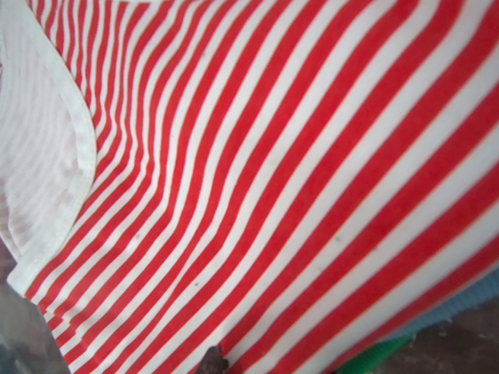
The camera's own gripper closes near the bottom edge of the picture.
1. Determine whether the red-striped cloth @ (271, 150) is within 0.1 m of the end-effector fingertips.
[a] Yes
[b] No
a
